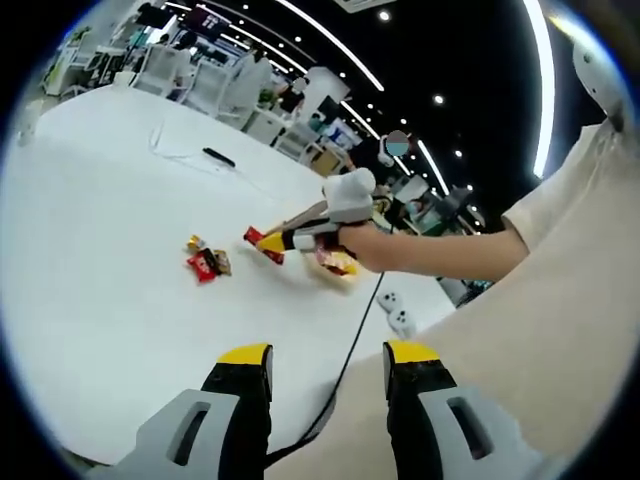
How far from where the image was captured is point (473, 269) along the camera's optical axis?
0.866 ft

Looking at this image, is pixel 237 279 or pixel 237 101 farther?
pixel 237 101

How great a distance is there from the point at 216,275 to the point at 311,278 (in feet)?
0.706

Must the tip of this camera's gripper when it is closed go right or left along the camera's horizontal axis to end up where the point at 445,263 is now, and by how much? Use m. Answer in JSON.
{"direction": "right", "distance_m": 0.183}

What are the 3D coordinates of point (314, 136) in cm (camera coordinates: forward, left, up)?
(294.4, 14.7, 164.8)

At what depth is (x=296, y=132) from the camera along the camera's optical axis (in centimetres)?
275.3

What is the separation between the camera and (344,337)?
378 mm

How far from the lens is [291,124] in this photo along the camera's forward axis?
106.58 inches

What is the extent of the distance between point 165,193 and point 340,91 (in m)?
6.026

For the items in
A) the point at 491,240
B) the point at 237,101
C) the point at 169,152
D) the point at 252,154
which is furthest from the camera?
the point at 237,101

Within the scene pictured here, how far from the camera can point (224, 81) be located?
3.670 ft

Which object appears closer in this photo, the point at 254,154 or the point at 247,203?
the point at 247,203

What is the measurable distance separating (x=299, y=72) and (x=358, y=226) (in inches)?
249.48

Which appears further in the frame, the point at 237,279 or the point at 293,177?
the point at 293,177

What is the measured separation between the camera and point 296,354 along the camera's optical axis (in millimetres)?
280

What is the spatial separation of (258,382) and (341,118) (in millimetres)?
6150

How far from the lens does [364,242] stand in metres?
0.307

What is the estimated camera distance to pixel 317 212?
0.332 metres

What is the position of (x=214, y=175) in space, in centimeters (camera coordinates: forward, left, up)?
(47.3, 28.1, 17.7)

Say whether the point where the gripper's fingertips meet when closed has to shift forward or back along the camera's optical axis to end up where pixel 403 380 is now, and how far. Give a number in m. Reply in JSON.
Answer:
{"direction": "back", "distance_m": 0.056}

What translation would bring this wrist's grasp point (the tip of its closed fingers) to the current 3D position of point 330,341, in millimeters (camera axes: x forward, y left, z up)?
(222, -14, -120)

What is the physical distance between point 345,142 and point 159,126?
5310 millimetres

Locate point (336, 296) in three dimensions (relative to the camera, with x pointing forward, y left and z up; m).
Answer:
(0.464, -0.028, -0.116)

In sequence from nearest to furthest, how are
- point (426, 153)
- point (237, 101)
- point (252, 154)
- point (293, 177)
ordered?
point (252, 154)
point (293, 177)
point (237, 101)
point (426, 153)

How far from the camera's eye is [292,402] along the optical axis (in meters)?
0.213

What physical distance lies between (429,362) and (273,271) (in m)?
0.339

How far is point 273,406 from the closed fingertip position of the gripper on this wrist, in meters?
0.169
